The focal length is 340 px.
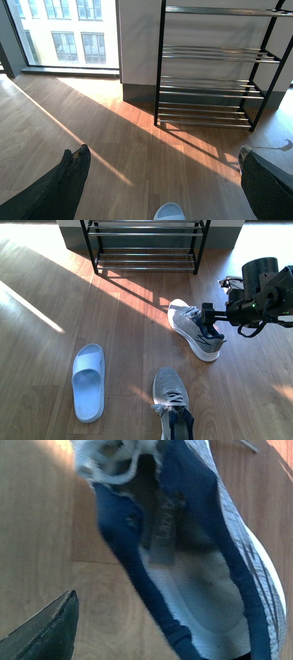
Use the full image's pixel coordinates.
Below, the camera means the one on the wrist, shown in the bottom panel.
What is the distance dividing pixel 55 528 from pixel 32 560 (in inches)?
1.22

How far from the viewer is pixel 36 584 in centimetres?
28.4

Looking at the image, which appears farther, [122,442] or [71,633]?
[122,442]

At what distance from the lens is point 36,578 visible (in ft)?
0.930

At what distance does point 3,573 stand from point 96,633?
9.0cm

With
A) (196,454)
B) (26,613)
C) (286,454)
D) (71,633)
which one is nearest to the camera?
(71,633)

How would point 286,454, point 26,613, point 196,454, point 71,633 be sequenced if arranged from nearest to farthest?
1. point 71,633
2. point 196,454
3. point 286,454
4. point 26,613

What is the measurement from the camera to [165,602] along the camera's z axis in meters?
0.148

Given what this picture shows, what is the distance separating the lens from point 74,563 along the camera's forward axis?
0.275 m

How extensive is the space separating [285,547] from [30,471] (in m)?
0.205

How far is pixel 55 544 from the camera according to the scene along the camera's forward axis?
0.278 m

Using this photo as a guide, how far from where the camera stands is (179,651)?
0.473ft

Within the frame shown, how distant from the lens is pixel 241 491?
23.7 centimetres

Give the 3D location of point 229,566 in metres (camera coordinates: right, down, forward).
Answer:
(0.034, 0.007, 0.139)

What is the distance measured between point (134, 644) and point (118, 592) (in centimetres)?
4.1

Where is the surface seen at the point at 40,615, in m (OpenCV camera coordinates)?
(-0.026, 0.016, 0.090)

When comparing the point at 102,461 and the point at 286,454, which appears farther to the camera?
the point at 286,454

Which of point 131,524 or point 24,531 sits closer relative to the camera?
point 131,524

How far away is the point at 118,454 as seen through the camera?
154mm

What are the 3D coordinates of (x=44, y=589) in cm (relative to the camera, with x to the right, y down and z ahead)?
(-7.9, 3.0, 28.2)

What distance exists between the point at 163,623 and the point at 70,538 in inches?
5.89

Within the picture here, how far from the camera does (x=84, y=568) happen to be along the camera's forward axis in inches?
10.78
